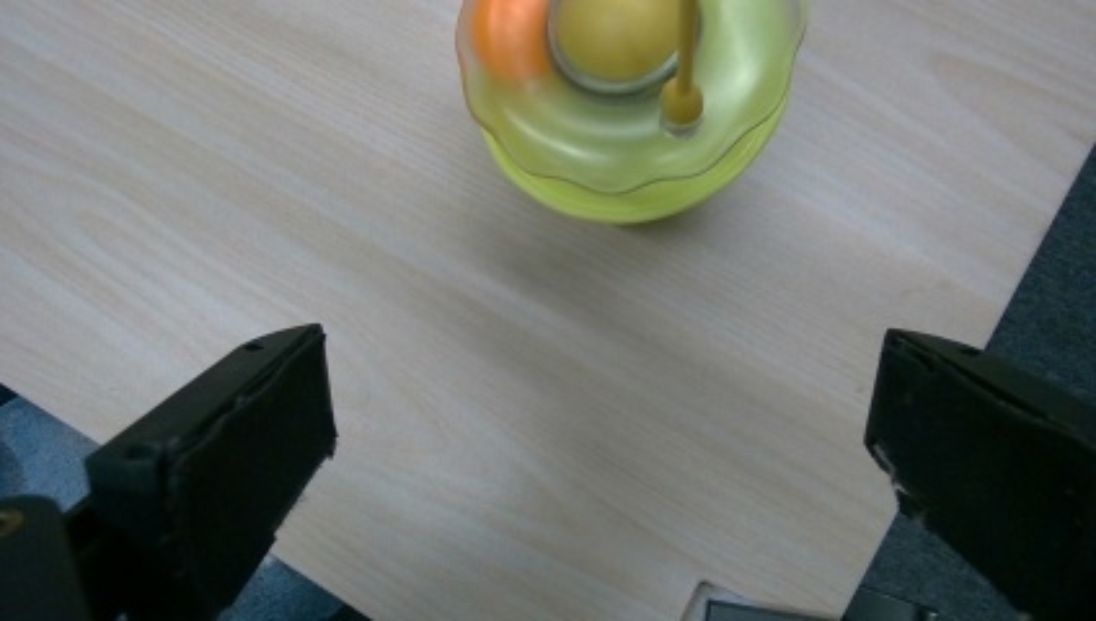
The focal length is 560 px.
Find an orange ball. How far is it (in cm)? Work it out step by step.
Location: (513, 45)
Opposite edges: (474, 40), (546, 40)
Span in pixels = 546 - 474 = 72 px
Real span: about 1.8 cm
Distance from the camera = focal length * real span / span in pixels = 560 * 1.8 / 72 = 14.0 cm
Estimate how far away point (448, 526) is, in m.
0.18
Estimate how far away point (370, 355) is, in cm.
19.1
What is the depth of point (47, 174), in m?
0.20
